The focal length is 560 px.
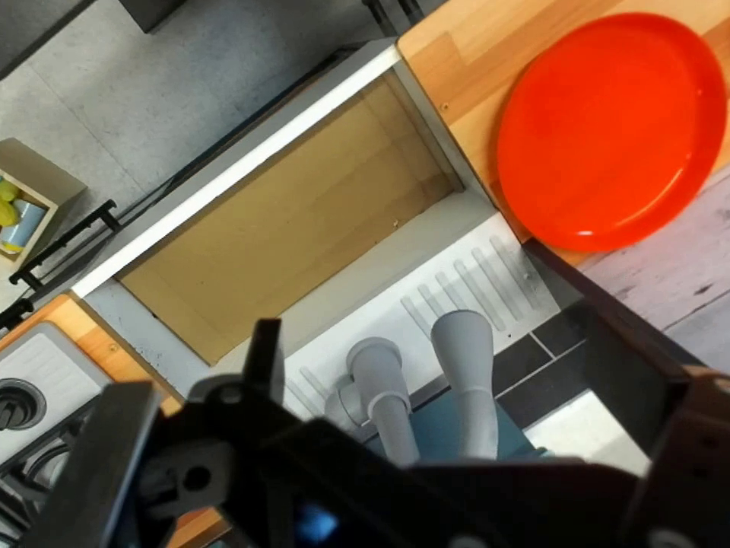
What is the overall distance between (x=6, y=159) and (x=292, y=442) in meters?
0.950

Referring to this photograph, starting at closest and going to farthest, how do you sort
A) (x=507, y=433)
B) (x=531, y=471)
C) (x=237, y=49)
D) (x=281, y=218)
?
(x=531, y=471), (x=507, y=433), (x=281, y=218), (x=237, y=49)

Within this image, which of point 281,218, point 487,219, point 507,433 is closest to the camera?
point 507,433

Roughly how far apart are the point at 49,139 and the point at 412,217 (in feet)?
2.322

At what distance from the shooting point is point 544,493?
0.295 feet

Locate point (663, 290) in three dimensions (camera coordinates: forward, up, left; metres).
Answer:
(0.415, -0.012, -0.216)

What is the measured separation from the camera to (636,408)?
13.8 cm

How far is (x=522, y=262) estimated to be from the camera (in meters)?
0.491

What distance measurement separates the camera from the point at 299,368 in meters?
0.500

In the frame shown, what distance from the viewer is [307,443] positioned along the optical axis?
0.091 metres

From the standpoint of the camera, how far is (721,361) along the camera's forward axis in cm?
34.4

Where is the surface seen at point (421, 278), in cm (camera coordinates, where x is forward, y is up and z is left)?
(48.3, -0.4, -4.8)

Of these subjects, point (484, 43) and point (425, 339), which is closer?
point (484, 43)

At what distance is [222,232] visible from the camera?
1.749ft

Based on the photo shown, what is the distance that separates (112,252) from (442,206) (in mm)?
309

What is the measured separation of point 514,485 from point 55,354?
44.8 cm

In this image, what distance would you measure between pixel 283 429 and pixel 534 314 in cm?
44.7

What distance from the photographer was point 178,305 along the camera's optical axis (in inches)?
21.90

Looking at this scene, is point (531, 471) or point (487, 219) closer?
point (531, 471)

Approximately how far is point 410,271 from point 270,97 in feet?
1.959

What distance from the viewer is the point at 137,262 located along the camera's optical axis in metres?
0.526

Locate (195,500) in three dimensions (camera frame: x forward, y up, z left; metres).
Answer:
(0.114, -0.047, 0.035)

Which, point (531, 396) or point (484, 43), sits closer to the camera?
point (484, 43)
